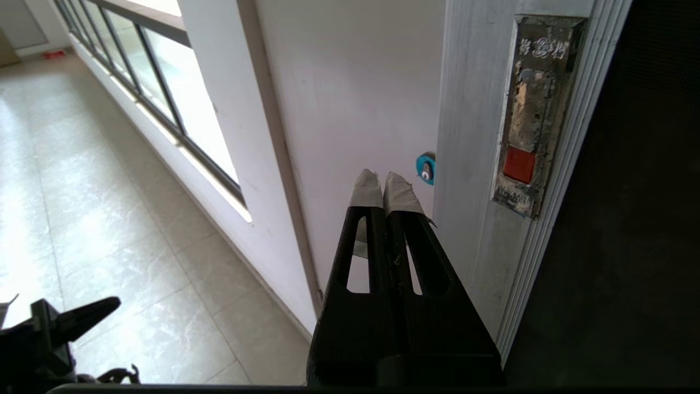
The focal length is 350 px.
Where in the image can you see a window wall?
(164, 81)

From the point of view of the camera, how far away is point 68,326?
48.0cm

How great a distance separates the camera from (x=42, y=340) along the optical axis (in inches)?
17.90

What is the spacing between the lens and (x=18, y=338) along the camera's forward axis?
0.450 meters
